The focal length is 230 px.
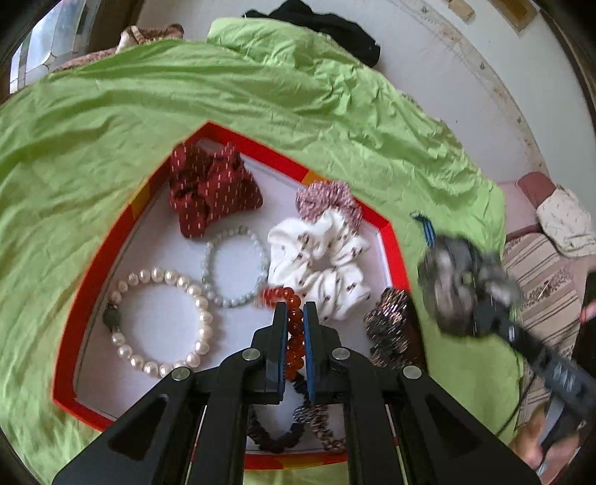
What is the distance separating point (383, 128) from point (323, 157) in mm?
233

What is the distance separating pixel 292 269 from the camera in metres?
0.16

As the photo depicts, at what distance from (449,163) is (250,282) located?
623 mm

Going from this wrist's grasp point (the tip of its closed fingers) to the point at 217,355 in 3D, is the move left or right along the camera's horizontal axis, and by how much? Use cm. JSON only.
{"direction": "left", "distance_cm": 4.7}

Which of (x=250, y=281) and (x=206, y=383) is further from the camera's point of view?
(x=250, y=281)

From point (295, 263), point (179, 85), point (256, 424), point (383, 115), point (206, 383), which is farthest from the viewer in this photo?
point (383, 115)

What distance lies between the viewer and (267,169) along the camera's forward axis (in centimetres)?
24.2

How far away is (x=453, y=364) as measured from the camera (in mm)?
249

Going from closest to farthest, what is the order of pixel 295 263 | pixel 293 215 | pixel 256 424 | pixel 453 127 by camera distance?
pixel 256 424
pixel 295 263
pixel 293 215
pixel 453 127

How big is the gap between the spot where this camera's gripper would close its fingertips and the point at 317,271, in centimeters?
4.3

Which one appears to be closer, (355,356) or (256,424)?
(355,356)

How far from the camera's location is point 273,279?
0.15m

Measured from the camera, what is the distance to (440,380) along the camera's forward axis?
21.3 centimetres

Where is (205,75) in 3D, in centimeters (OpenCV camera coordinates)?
(-15.8, -30.1, 29.1)

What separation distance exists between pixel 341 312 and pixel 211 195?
4.79 inches

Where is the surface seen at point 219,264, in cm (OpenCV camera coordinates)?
(-5.4, 1.1, 15.5)

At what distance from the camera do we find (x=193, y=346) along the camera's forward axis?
0.12 meters

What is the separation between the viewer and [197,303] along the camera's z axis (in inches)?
4.97

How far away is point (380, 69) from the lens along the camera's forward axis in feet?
1.87

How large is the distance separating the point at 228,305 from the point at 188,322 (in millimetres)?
30

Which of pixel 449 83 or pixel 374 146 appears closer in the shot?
pixel 374 146

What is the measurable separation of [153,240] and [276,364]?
0.391 feet

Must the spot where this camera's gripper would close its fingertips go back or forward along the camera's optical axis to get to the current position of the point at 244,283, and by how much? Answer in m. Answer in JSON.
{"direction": "forward", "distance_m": 0.027}

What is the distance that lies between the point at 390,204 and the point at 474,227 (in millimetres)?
389

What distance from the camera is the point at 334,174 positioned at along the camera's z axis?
0.33m

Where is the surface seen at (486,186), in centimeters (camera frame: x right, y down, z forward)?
(62.9, -20.6, 54.1)

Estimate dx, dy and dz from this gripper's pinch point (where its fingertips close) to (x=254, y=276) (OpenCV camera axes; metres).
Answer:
(-0.030, -0.015, 0.035)
